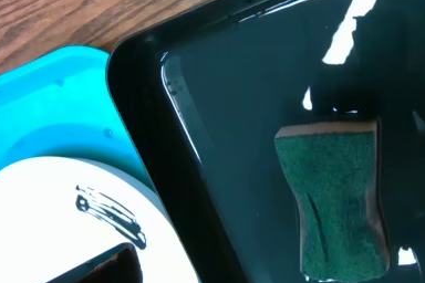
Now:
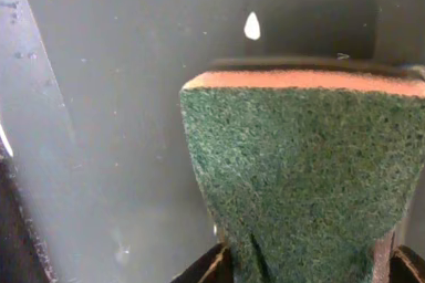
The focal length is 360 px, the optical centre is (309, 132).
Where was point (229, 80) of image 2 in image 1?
[291, 131]
